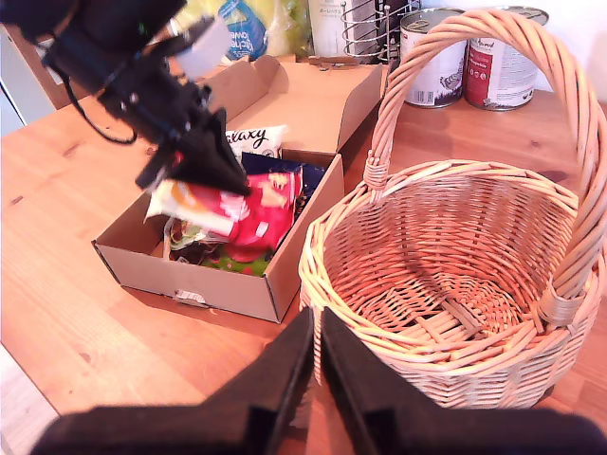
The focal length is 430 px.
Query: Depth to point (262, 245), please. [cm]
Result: Estimated at 41.2cm.
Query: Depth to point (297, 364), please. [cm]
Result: Estimated at 9.3cm.
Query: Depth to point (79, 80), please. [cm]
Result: Estimated at 34.3cm.
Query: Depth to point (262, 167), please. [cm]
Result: Estimated at 49.7cm.
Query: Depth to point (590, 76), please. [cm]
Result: Estimated at 61.1cm.
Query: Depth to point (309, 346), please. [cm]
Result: Estimated at 10.7cm.
